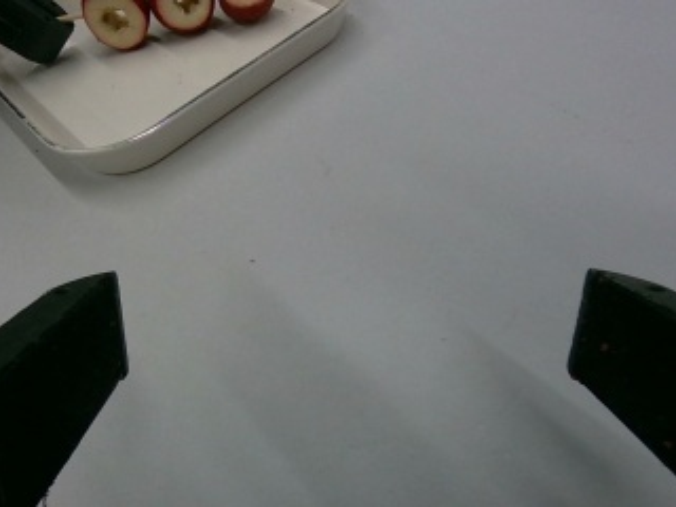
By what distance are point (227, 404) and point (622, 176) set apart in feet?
0.46

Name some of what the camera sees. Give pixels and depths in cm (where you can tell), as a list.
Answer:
- tray (205,117): 17.2 cm
- skewer (184,15)

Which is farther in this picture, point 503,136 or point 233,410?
point 503,136

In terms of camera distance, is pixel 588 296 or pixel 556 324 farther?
pixel 556 324

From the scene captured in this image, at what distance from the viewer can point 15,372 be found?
5.7cm

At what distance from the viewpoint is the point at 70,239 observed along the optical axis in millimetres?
154

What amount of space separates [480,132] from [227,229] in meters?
0.10

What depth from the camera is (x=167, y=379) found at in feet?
0.40

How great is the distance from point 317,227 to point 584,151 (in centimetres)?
9.3

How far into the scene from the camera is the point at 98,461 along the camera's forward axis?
111 mm

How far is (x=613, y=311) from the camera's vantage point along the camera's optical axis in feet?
0.27

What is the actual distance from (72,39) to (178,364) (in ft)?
0.65

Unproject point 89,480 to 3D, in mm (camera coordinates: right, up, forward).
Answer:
(-62, -56, 109)

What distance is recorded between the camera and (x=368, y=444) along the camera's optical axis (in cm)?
11.1

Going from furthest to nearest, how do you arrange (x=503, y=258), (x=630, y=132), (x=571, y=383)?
1. (x=630, y=132)
2. (x=503, y=258)
3. (x=571, y=383)

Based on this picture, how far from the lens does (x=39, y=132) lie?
16.0cm

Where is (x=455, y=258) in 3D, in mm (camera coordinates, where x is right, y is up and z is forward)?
(34, -2, 139)

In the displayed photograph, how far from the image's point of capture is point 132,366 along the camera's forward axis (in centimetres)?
12.5
